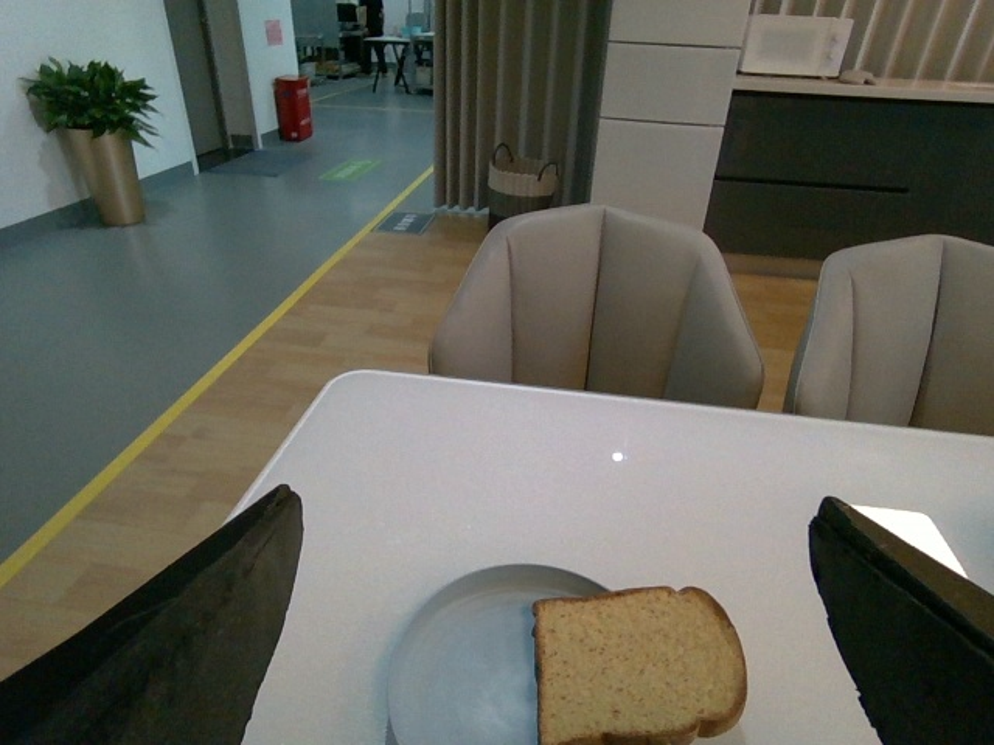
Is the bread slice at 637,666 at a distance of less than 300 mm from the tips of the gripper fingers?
no
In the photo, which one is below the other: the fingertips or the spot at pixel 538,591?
the spot at pixel 538,591
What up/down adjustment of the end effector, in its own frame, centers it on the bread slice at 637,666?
305 mm down
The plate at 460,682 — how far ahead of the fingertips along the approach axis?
196 mm
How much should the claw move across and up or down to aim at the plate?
33 mm to the left; 339 mm down
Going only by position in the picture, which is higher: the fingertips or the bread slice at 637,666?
the fingertips
